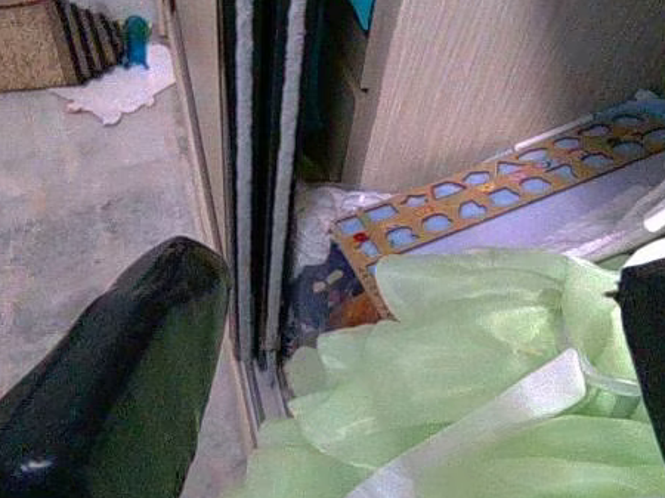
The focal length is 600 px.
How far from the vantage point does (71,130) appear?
1.069 m

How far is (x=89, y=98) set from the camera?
1108 millimetres

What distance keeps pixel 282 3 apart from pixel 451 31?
0.174m

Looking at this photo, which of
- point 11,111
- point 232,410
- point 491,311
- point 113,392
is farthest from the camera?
point 11,111

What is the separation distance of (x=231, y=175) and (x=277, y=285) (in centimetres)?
14.1

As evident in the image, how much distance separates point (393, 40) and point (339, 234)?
0.186 meters

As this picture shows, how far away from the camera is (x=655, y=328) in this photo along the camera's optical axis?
0.087 metres

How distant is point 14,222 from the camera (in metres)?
0.943

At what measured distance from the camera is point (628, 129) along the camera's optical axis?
0.585 metres

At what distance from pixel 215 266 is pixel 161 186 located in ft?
3.147

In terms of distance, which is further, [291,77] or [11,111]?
[11,111]

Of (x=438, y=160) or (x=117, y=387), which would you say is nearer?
(x=117, y=387)

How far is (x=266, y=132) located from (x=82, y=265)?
1.814ft

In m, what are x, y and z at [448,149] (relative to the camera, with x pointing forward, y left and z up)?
(0.602, -0.119, 0.101)

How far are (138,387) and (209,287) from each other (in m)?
0.026

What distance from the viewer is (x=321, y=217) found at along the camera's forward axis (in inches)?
23.45

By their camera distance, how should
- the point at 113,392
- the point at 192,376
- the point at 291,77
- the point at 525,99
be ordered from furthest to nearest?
the point at 525,99
the point at 291,77
the point at 192,376
the point at 113,392

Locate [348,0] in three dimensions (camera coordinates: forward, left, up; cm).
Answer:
(52.9, -1.4, 22.0)

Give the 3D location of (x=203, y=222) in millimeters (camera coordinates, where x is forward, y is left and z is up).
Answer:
(939, 198, 41)

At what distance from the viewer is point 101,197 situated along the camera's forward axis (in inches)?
38.89

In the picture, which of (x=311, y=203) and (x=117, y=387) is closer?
(x=117, y=387)

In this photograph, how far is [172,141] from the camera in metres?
1.080

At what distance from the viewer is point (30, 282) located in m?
0.885
